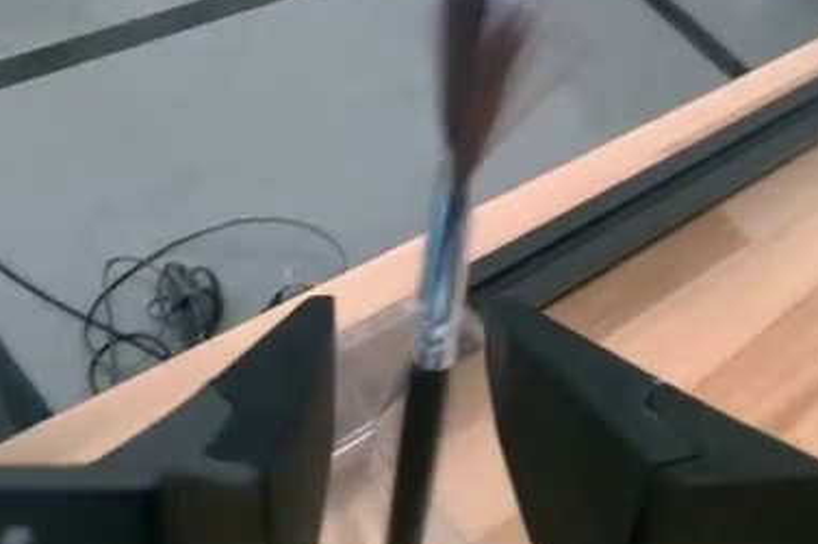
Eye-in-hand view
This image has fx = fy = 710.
From the hand camera, give the brush located at column 452, row 282's vertical offset from the gripper centerline. Reply in plain English.
=> 0.1 inches up in the wrist view.
Tell me the sideways distance I'd have to cover to line up with the brush located at column 452, row 282. Reply in plain English.
=> I'd say 0.3 inches right.
What advance is still needed to bring the fingertips level with the brush located at column 452, row 282? Reply in plain English.
=> 0.5 inches forward.
